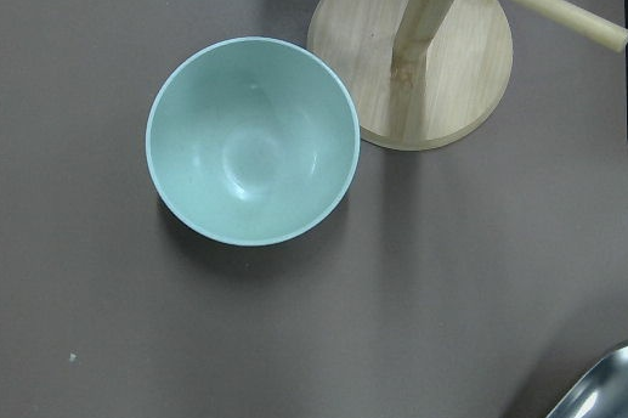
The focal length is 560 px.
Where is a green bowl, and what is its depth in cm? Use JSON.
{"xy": [252, 130], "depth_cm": 39.8}
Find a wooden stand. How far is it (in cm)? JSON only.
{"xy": [414, 37], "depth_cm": 35.9}
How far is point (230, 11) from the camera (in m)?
0.423
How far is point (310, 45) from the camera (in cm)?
41.3
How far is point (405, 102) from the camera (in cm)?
39.9
